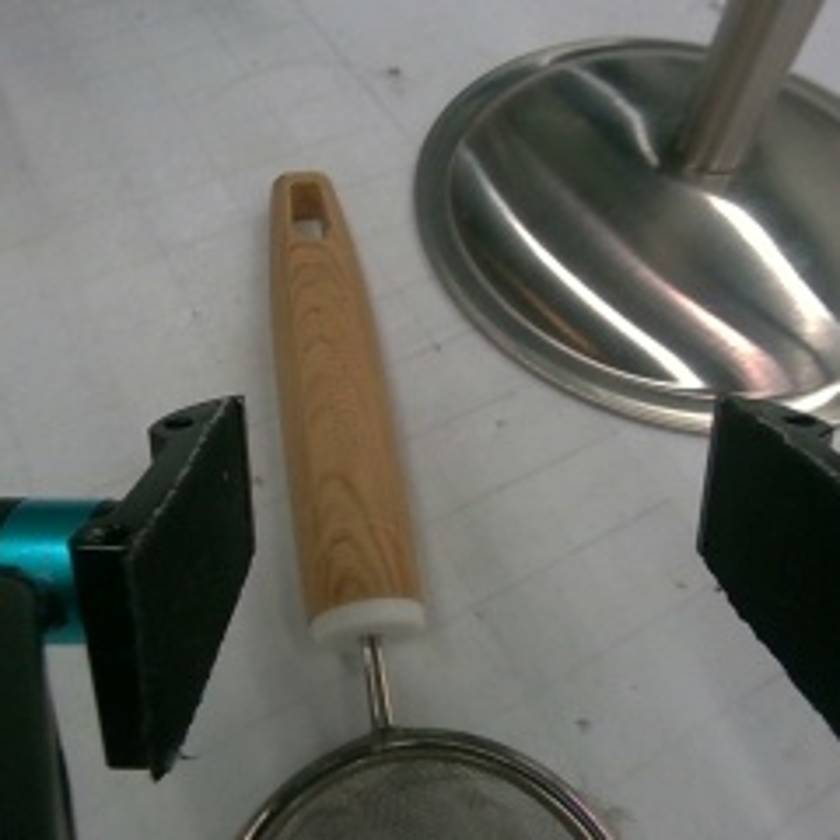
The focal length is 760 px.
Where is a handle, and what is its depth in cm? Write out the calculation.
Pixel: (344, 477)
Endpoints: (281, 413), (385, 398)
Span in the image = √((385 - 281)² + (413 - 398)²) = 105 px
True span ≈ 2.1 cm
Depth = focal length · true span / span in the image = 760 · 2.1 / 105 = 15.2 cm
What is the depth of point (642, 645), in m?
0.147
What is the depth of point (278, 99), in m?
0.231
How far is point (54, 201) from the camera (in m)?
0.206
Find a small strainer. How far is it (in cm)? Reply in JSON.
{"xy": [418, 782], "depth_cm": 12.8}
